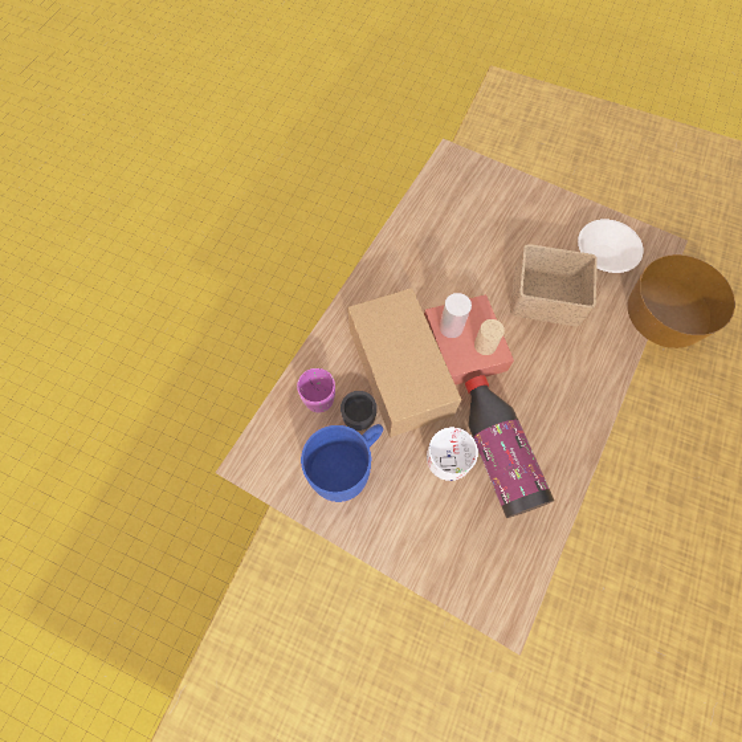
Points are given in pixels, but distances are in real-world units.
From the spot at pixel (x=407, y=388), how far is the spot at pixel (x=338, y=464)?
5.4 in

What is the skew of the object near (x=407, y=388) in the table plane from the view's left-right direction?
71 deg

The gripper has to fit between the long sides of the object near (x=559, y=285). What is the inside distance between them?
3.3 in

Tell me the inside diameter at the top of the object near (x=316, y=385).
1.8 in

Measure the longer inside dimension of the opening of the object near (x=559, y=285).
3.9 in

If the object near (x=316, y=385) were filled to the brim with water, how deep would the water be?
1.9 in

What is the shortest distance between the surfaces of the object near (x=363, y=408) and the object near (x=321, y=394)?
0.5 in

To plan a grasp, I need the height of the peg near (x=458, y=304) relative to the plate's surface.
2.5 in

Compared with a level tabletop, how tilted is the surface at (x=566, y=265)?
90 deg

